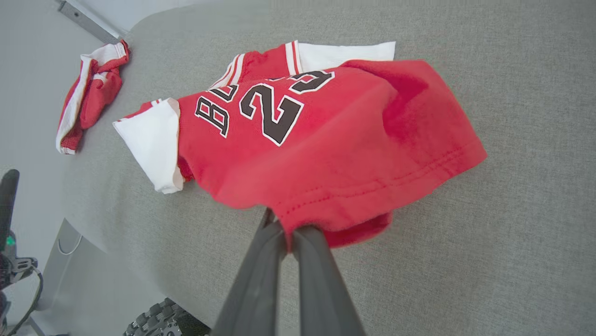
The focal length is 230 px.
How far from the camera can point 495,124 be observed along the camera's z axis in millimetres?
188

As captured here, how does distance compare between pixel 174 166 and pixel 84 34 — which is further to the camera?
pixel 84 34

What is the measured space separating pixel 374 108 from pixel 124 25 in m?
1.078

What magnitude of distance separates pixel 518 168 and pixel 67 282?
1.346m

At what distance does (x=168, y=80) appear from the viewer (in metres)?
0.363

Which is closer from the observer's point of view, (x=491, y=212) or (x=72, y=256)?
(x=491, y=212)

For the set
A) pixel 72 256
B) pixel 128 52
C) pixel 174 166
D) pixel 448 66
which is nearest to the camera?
pixel 448 66

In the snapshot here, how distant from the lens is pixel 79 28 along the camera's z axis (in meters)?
0.763

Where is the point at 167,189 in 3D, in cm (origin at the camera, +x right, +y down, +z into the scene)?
(-15.4, 2.7, 26.8)

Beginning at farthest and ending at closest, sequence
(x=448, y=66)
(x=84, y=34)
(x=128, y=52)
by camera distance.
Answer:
(x=84, y=34) > (x=128, y=52) > (x=448, y=66)

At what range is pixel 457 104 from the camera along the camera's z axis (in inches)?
6.33

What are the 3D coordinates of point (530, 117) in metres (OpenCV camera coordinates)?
(0.194, -0.041, 0.181)

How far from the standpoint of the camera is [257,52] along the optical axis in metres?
0.291

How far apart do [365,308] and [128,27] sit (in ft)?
3.691

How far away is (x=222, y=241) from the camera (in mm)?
257

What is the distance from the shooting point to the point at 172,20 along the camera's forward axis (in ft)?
1.436

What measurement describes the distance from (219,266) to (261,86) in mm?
201

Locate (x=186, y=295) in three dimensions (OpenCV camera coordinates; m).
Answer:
(-0.135, 0.156, 0.273)

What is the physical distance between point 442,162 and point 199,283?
280 mm

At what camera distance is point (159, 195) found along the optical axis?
1.013 ft

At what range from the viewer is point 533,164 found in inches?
6.79

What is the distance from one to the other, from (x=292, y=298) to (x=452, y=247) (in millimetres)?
144

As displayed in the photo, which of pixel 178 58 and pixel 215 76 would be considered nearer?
pixel 215 76
